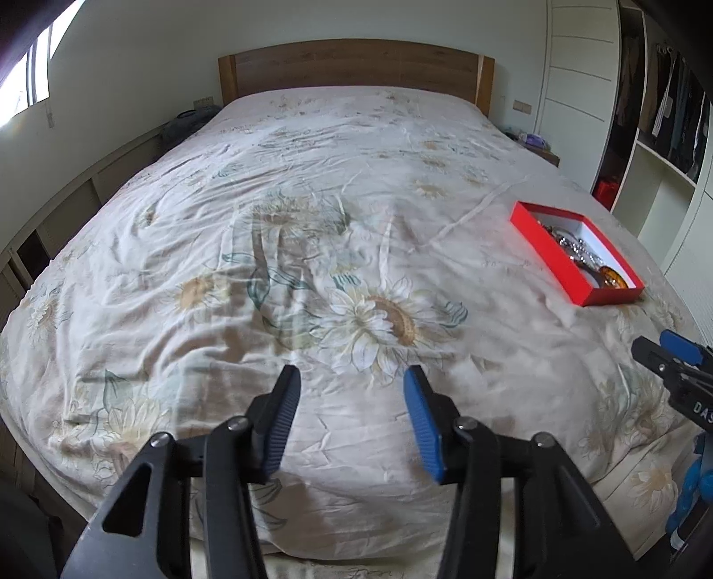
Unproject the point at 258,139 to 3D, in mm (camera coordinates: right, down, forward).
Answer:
(-307, -523, 745)

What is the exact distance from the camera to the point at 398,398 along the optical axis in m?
0.174

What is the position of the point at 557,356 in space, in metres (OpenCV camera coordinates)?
(0.200, 0.056, 0.209)

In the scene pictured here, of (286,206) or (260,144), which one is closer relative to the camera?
(286,206)

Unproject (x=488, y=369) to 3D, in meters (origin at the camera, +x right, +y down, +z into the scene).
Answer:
(0.115, 0.059, 0.207)

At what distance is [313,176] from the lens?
478 mm

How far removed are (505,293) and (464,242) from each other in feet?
0.352

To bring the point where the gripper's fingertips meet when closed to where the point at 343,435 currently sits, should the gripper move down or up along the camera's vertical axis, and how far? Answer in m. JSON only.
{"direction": "down", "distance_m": 0.053}

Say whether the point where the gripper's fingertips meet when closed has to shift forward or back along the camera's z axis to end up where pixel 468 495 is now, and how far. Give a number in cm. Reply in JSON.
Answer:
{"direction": "back", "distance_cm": 8.5}

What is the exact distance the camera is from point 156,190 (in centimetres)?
54.5

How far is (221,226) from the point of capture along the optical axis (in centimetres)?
37.0

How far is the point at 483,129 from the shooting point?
103.4 centimetres

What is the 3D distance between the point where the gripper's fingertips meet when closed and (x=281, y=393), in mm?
45

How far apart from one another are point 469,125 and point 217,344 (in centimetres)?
140.9

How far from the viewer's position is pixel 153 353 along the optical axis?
0.202 meters

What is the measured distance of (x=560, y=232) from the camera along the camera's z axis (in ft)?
1.263

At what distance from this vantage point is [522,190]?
48.3 cm

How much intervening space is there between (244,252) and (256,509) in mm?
268

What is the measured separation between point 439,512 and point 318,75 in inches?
78.26

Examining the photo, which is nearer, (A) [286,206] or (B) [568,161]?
(A) [286,206]

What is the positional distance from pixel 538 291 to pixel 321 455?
0.294 m

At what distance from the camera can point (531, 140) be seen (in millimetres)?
1382

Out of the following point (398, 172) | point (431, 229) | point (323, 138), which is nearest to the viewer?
point (431, 229)

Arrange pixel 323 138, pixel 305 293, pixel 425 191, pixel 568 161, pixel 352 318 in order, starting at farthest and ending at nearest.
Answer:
pixel 568 161, pixel 323 138, pixel 425 191, pixel 305 293, pixel 352 318

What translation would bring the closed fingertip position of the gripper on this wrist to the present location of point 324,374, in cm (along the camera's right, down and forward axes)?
(-2.1, 2.1, 6.8)

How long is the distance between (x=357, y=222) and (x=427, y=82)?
1693mm

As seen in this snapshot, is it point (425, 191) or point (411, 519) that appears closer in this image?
point (411, 519)
